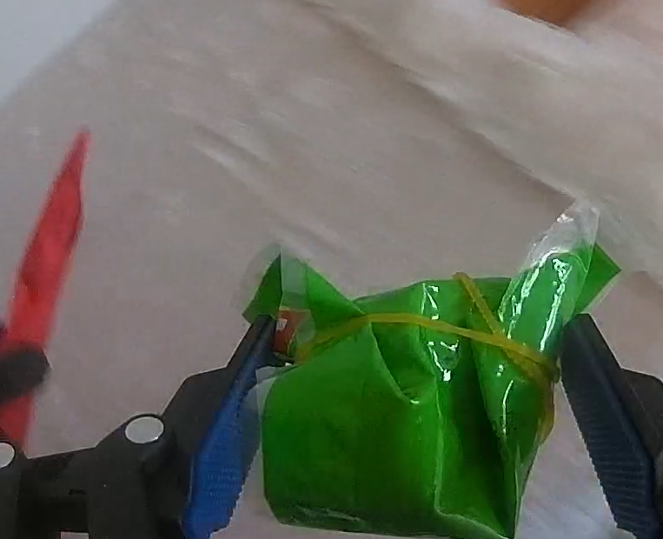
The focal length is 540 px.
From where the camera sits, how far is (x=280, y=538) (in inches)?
8.69

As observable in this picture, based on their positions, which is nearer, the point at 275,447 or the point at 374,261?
the point at 275,447

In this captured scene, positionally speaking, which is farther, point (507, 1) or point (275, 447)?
point (507, 1)

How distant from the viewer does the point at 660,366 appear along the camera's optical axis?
0.194m

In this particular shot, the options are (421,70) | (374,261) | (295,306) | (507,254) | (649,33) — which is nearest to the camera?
(295,306)

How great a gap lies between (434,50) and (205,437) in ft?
0.930

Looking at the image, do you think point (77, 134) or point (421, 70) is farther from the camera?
point (77, 134)

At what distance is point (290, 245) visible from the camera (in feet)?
0.940

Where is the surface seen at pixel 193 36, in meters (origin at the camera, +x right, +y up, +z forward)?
(-0.124, 0.192, 0.417)

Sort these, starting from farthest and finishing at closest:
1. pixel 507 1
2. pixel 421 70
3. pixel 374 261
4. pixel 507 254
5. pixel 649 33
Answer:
pixel 649 33, pixel 507 1, pixel 421 70, pixel 374 261, pixel 507 254

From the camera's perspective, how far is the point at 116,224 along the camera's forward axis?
1.126ft

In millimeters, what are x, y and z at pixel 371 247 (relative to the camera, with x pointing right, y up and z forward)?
(20, 11, 269)

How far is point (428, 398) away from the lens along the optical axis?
0.096 metres

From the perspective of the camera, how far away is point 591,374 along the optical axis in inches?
3.64

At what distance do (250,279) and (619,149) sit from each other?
0.201m

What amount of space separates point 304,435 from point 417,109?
0.778 ft

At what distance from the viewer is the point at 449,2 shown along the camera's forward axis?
308 millimetres

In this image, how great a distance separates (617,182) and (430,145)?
0.103 metres

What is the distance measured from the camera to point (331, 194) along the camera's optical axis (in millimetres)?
292

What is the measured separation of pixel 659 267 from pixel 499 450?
0.157 metres

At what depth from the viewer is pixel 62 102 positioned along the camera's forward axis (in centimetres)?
45.4

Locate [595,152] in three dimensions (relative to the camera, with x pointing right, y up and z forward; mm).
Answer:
(129, 56, 236)

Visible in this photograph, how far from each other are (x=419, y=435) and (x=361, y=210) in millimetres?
198
